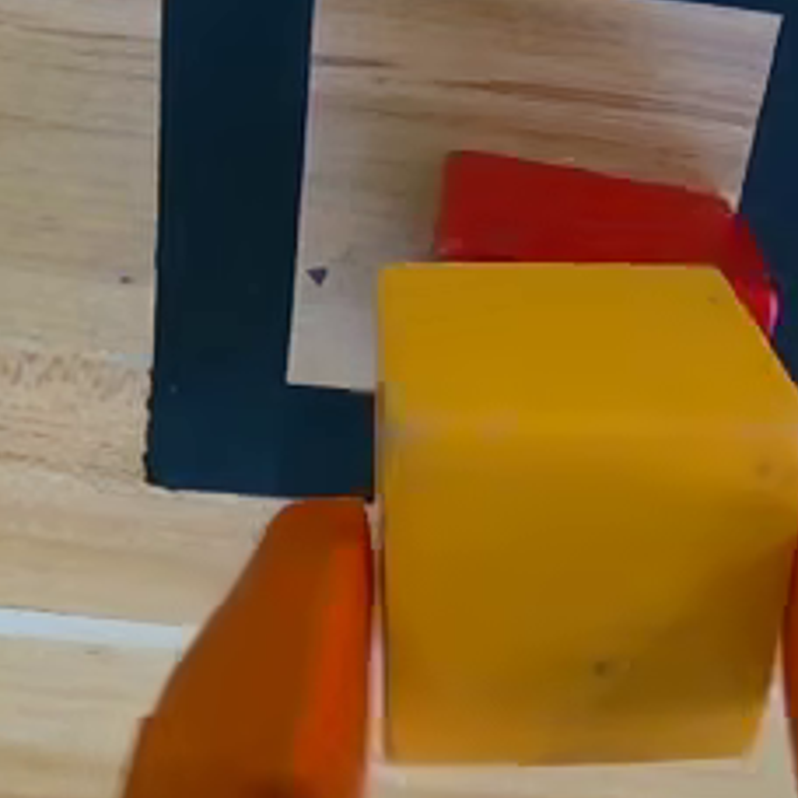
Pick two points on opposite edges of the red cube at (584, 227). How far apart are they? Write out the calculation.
True size: about 4.7 cm
Edges: (440, 191), (772, 275)
Size in the image = sqrt((772 - 440)^2 + (275 - 191)^2) = 342 px
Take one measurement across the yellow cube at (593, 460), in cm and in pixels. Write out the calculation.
True size: about 5.4 cm
Edges: (593, 264), (593, 761)
Size in the image = 761 - 264 = 497 px
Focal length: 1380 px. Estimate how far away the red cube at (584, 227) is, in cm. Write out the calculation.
Distance from the camera = focal length * true size / size in the image = 1380 * 4.7 / 342 = 19.0 cm
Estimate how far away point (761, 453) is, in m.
0.13
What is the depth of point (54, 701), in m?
0.23
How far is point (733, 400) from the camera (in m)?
0.13
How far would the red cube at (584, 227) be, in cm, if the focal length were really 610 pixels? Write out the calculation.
Distance from the camera = focal length * true size / size in the image = 610 * 4.7 / 342 = 8.4 cm
